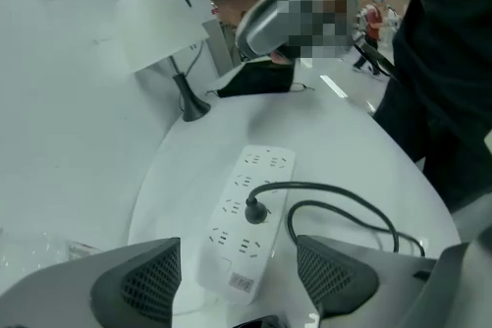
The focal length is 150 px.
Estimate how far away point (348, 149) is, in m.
0.235
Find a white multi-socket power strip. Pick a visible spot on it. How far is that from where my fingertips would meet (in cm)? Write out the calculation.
Where the fingertips would meet: at (252, 235), depth: about 11.0 cm
White multi-socket power strip: at (244, 173), depth: about 22.8 cm
Forward = object depth - fingertip depth = 22.8 - 11.0 = 11.8 cm
Right of the fingertips: about -0.6 cm
Down from the fingertips: about -4.5 cm
Total distance = sqrt(forward^2 + right^2 + down^2) = sqrt(11.8^2 + (-0.6)^2 + (-4.5)^2) = 12.6 cm
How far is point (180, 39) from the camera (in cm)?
23.3
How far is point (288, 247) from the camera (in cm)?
16.8
